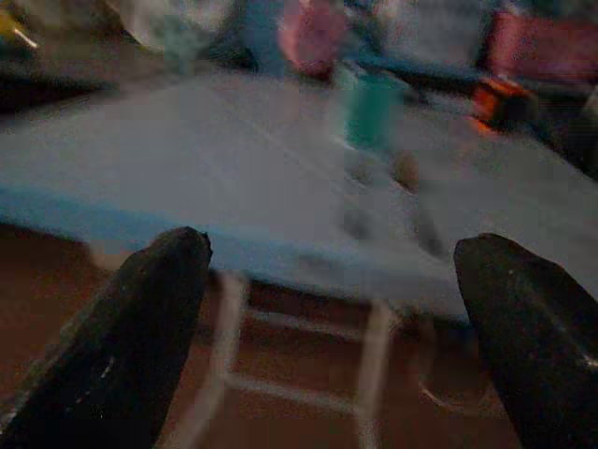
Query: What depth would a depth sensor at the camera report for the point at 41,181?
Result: Roughly 32.0 centimetres
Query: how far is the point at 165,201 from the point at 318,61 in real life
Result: Roughly 67.7 centimetres
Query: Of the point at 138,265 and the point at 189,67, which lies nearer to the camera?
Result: The point at 138,265
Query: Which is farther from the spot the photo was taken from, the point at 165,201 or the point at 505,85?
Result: The point at 505,85
